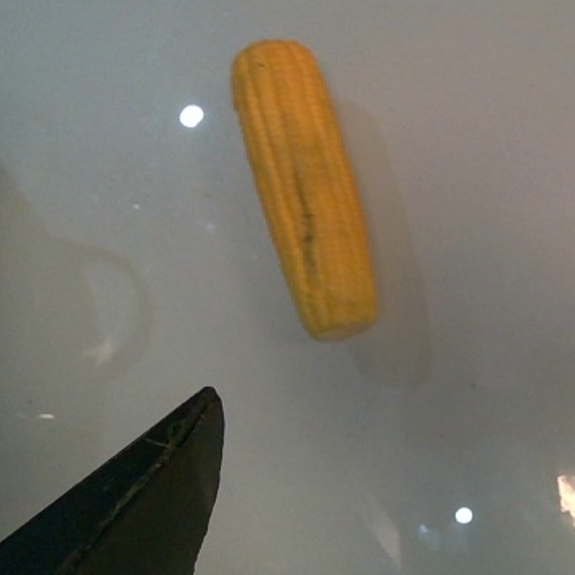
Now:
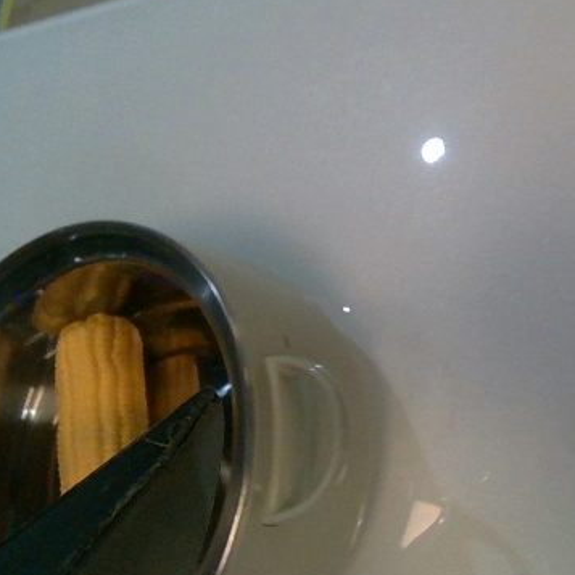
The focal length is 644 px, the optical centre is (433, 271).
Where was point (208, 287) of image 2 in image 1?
out of view
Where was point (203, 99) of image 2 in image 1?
out of view
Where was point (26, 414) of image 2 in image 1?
out of view
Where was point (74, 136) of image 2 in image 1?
out of view
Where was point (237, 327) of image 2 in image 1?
out of view
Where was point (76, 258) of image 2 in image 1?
out of view
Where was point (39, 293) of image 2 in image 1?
out of view
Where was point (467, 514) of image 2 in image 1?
[44, 231]
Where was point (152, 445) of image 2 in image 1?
on the gripper
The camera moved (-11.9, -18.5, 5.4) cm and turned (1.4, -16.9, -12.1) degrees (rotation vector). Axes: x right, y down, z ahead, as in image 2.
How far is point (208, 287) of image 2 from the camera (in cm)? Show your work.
Match in image 1: out of view, so can't triangulate
Depth ≈ 28.6 cm
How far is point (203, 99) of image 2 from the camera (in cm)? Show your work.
Match in image 1: out of view, so can't triangulate
Depth ≈ 53.4 cm
